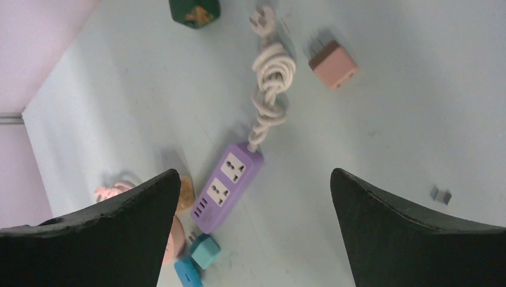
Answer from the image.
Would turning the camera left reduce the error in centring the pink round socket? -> yes
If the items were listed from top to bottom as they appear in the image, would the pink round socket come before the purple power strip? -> no
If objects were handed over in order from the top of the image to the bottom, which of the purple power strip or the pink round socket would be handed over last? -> the pink round socket
